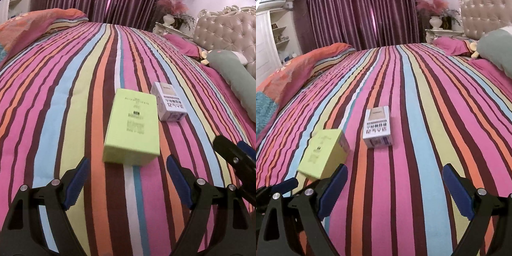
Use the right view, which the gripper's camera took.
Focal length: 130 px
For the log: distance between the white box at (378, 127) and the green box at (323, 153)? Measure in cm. 10.0 centimetres
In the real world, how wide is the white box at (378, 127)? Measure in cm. 4.8 centimetres
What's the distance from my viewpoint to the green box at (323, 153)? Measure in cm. 16.8 centimetres
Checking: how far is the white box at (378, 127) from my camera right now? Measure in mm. 219 millimetres
